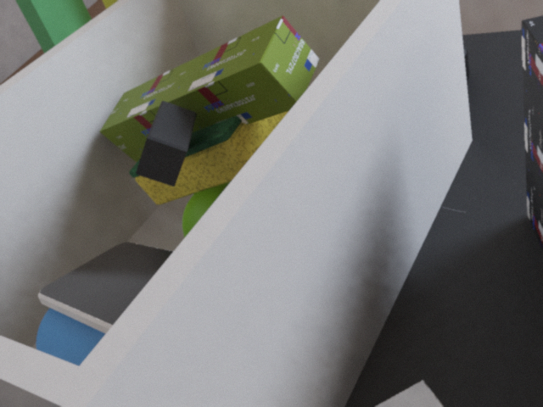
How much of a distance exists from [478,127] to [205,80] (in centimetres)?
25.4

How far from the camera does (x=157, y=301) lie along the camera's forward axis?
0.710 feet

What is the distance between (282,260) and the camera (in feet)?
0.911

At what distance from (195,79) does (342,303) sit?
18.3 centimetres

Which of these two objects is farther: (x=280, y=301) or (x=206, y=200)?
(x=206, y=200)

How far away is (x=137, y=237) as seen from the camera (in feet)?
1.759

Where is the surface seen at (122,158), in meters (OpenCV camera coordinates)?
(-0.126, -0.038, 0.520)

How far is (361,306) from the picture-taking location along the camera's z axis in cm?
36.1

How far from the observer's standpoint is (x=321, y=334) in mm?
321

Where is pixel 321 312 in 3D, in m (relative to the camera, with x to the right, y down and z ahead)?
(0.026, 0.056, 0.318)

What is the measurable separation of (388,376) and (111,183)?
278mm

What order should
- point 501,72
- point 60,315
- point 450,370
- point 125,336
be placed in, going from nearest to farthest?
point 125,336 → point 450,370 → point 60,315 → point 501,72

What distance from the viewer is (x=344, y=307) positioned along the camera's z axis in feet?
1.119

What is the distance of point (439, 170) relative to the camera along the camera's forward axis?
0.453 m

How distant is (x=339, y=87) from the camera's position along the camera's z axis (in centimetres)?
30.4

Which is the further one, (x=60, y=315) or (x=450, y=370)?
(x=60, y=315)

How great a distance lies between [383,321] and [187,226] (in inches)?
6.04
